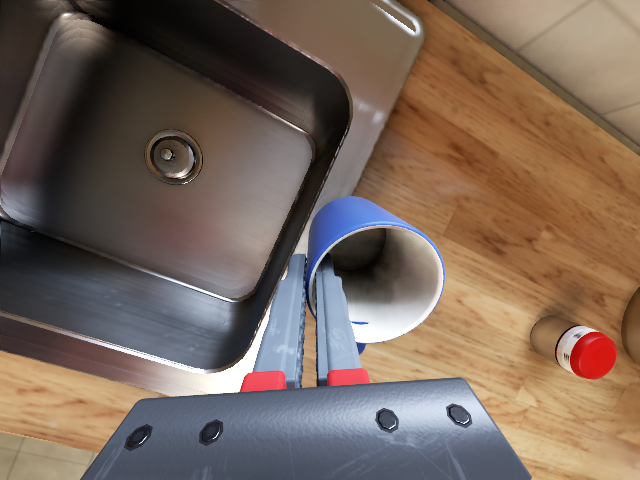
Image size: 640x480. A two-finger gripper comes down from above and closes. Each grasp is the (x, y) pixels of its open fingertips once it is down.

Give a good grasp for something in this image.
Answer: [[554, 372], [583, 317]]

